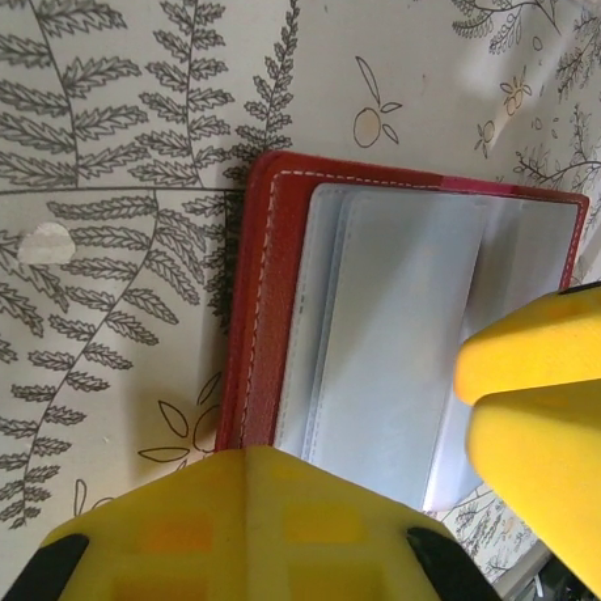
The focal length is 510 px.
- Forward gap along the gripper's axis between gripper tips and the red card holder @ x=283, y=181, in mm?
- I'd say 12 mm.
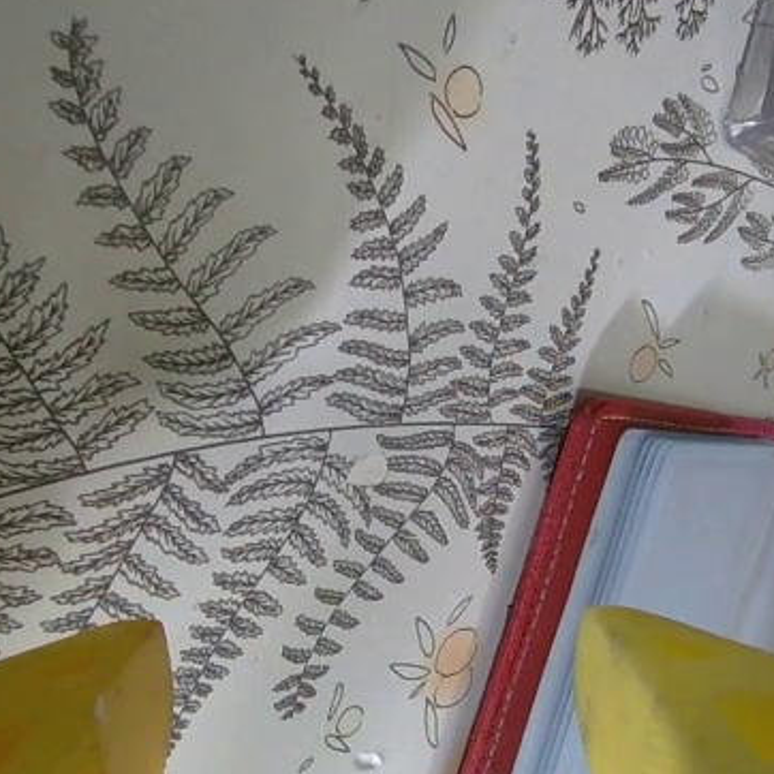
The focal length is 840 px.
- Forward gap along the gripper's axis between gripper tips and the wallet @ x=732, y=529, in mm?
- I'd say 78 mm.
